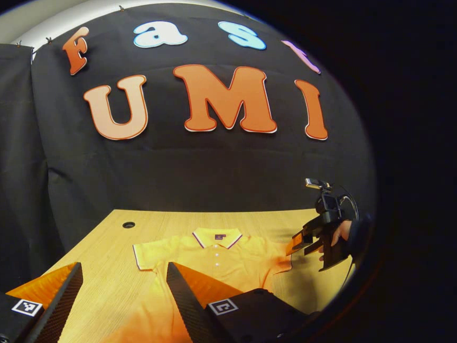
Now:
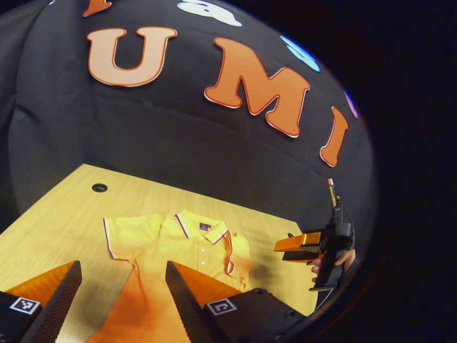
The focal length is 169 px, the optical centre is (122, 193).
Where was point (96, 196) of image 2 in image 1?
[126, 231]
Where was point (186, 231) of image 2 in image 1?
[202, 243]
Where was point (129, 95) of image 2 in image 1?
[133, 145]
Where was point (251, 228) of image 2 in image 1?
[270, 228]
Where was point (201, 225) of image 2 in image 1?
[216, 236]
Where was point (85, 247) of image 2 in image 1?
[119, 266]
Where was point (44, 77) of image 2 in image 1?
[64, 143]
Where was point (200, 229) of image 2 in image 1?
[215, 239]
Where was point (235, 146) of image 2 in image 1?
[227, 162]
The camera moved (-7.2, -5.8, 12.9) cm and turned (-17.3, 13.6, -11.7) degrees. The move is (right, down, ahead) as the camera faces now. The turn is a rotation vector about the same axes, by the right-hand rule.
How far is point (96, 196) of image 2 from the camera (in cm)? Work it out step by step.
Match in image 1: (126, 231)
Lens distortion: too large to triangulate
Estimated depth ≈ 54.5 cm
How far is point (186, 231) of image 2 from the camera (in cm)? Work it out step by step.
Match in image 1: (202, 243)
Lens distortion: too large to triangulate
Estimated depth ≈ 43.5 cm
